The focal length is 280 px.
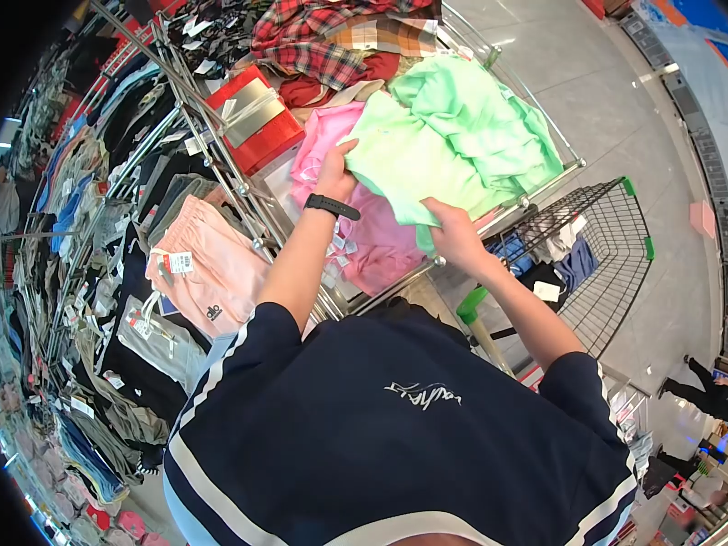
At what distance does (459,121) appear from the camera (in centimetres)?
60.5

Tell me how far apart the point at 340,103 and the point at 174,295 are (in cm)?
61.2

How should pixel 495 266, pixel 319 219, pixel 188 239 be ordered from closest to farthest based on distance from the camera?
pixel 495 266, pixel 319 219, pixel 188 239

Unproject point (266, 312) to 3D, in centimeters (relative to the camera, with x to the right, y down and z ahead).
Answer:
(-13.0, 5.0, 35.4)

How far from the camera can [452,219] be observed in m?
0.38

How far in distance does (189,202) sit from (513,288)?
2.161 ft

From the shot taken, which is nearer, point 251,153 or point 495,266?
point 495,266

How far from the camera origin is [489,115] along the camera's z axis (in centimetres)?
58.1

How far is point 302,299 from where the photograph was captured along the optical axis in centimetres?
38.8

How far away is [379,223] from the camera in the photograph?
632 mm

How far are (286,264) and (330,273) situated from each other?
30.8cm

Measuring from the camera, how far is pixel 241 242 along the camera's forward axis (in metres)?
0.55

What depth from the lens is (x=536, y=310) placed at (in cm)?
34.0

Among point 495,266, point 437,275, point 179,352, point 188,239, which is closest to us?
point 495,266

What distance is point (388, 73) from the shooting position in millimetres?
607

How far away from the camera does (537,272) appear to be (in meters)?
0.94

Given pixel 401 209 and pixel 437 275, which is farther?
pixel 437 275

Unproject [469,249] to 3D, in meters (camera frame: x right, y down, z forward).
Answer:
(0.147, -0.034, 0.372)

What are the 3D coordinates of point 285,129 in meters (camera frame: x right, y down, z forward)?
(-0.187, -0.329, 0.566)

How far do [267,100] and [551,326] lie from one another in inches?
29.22

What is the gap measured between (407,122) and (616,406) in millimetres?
1445

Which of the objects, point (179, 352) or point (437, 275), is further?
point (437, 275)

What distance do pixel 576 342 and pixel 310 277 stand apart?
16.25 inches
